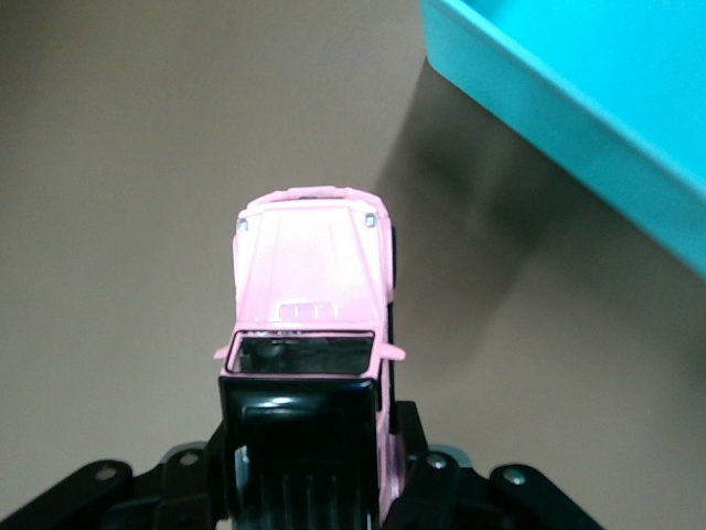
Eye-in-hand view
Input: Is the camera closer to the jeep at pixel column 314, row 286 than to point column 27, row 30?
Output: Yes
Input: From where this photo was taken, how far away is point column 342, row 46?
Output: 0.249 metres
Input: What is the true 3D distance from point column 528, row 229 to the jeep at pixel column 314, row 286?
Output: 0.166 metres
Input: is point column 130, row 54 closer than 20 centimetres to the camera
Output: No
